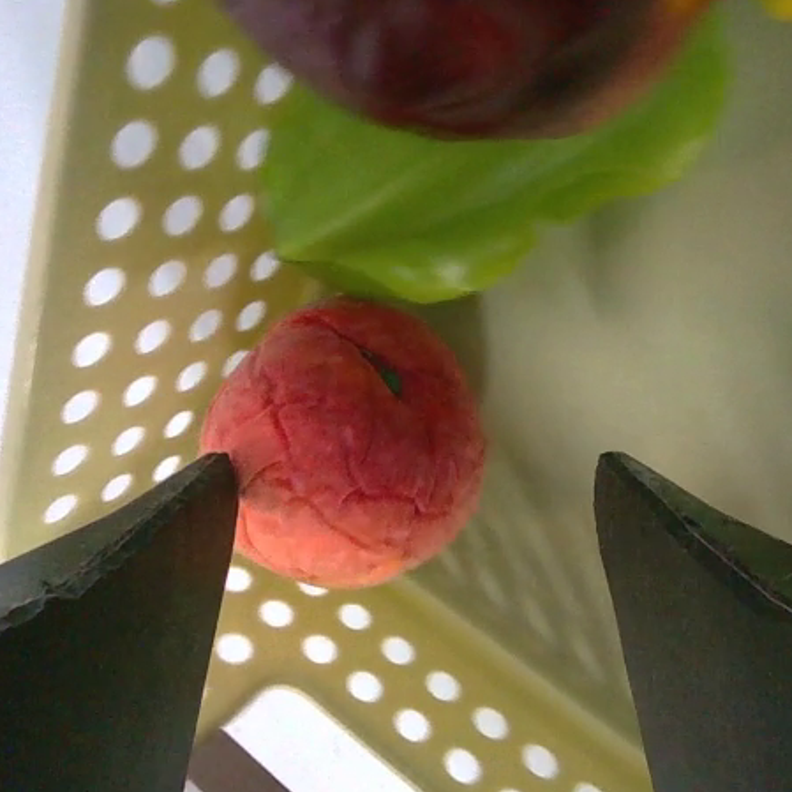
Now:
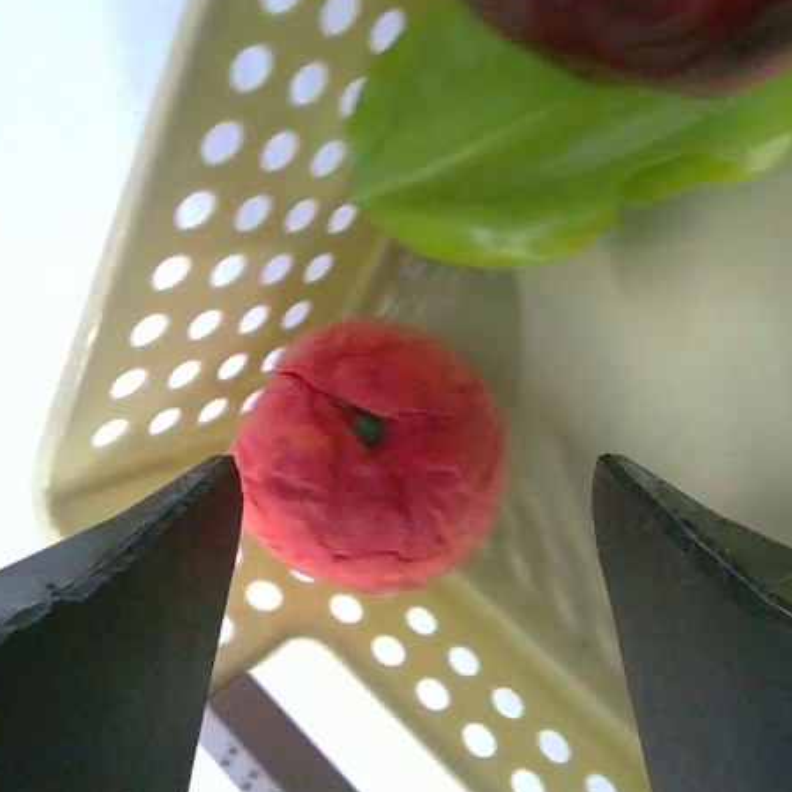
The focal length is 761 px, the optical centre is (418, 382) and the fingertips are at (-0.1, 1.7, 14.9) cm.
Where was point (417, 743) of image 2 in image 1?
[399, 778]
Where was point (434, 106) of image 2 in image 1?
[338, 151]
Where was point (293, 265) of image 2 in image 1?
[224, 317]
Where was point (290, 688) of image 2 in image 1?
[263, 743]
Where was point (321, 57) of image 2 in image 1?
[208, 119]
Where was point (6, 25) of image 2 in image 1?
out of view
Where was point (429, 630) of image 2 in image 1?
[406, 659]
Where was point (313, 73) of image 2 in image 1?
[202, 136]
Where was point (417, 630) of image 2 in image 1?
[393, 661]
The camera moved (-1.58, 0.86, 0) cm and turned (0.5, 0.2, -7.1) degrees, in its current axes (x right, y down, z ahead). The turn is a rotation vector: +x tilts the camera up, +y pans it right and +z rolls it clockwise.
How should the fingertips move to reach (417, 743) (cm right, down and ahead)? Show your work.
Same point in image 1: (399, 778)
Lens distortion: small
Corrected for the turn = (399, 778) rotated by (-0.5, -0.2, 7.1) degrees = (347, 781)
Shift in x = 347 - 417 = -70 px
Pixels from centre = 347 - 418 = -71 px
Depth = (focal length * move right - pixels from centre * move ahead) / shift = (761 * (-1.58) - (-71) * 0) / (-70) = (-1202.38 - 0) / (-70) = -1202.38 / (-70) = 17.2 cm
Right of the camera = (x - centre x) * depth / focal length = (417 - 418) * 17.2 / 761 = 0.0 cm
Down from the camera = (y - centre y) * depth / focal length = (743 - 382) * 17.2 / 761 = 8.2 cm
Offset = (right, down, depth) - fingertips = (0.0, 8.2, 17.2) - (-0.1, 1.7, 14.9) = (0.1, 6.5, 2.3) cm
Is that point where the fingertips would close? no
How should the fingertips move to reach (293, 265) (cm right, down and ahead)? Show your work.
Same point in image 1: (224, 317)
Lens distortion: small
Corrected for the turn = (224, 317) rotated by (-0.5, -0.2, 7.1) degrees = (230, 300)
Shift in x = 230 - 293 = -63 px
Pixels from centre = 230 - 418 = -188 px
Depth = (focal length * move right - pixels from centre * move ahead) / shift = (761 * (-1.58) - (-188) * 0) / (-63) = (-1202.38 - 0) / (-63) = -1202.38 / (-63) = 19.1 cm
Right of the camera = (x - centre x) * depth / focal length = (293 - 418) * 19.1 / 761 = -3.1 cm
Down from the camera = (y - centre y) * depth / focal length = (265 - 382) * 19.1 / 761 = -2.9 cm
Offset = (right, down, depth) - fingertips = (-3.1, -2.9, 19.1) - (-0.1, 1.7, 14.9) = (-3.0, -4.6, 4.2) cm
Is that point where the fingertips would close? no
